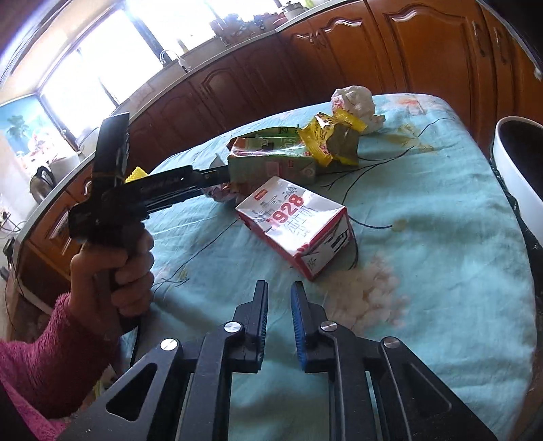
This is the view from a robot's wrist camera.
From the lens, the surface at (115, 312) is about 14.6 centimetres away.
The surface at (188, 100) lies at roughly 114.2 centimetres from the camera.
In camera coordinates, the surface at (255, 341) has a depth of 7.6 centimetres.
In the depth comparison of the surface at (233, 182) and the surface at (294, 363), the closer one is the surface at (294, 363).
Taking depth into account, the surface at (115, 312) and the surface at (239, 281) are 13.1 centimetres apart.
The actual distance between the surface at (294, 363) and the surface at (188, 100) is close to 156.0 centimetres.
